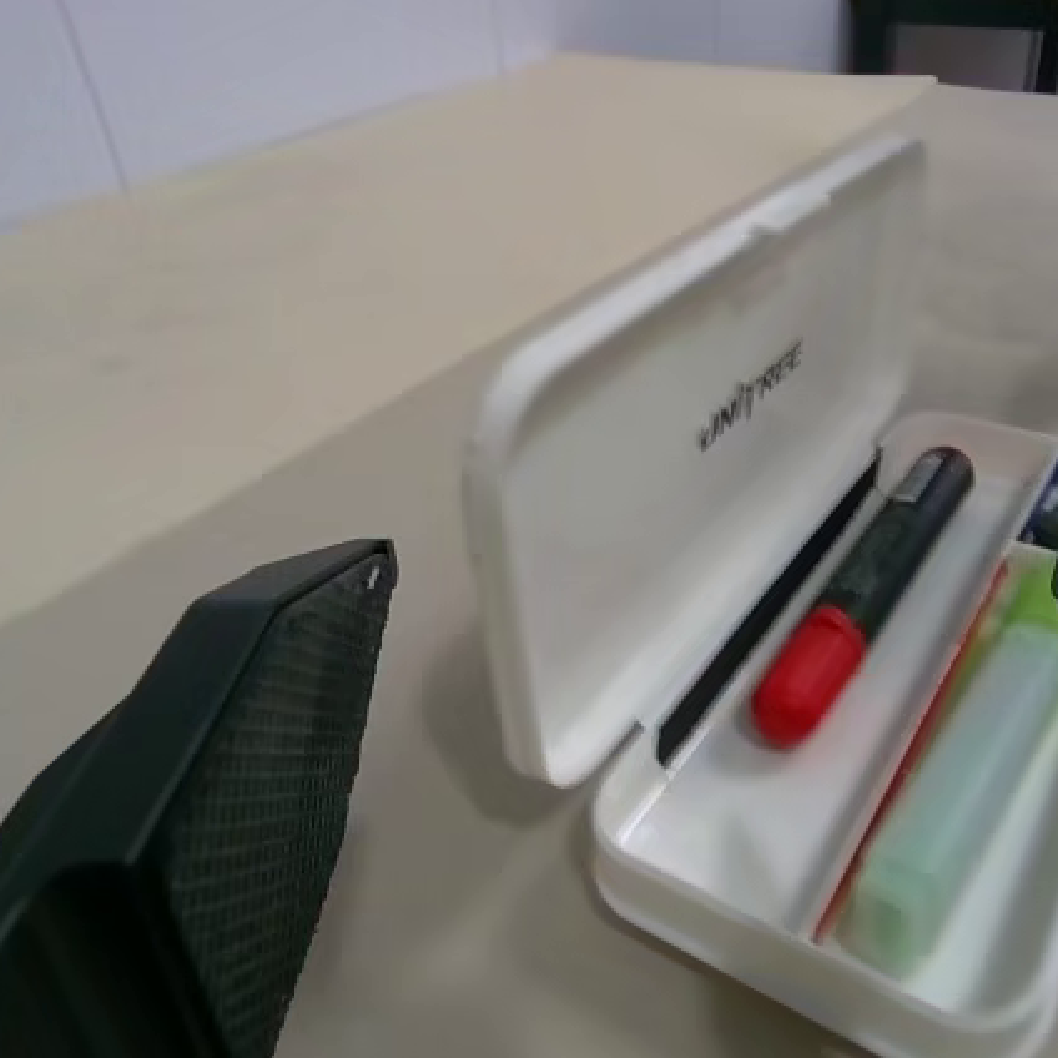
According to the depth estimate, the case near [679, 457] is 21 cm from the camera.
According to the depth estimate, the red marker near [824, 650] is 23 cm from the camera.
